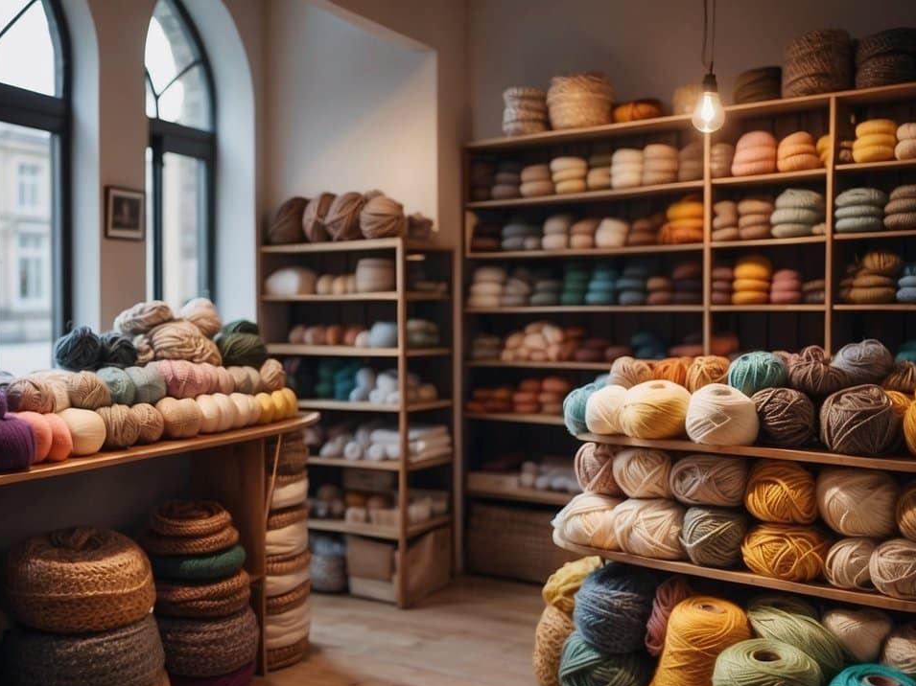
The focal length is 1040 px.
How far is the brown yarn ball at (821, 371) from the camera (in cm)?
301.8
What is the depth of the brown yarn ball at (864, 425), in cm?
288.5
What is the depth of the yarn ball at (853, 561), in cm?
288.9
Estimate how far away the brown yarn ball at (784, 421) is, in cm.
300.8
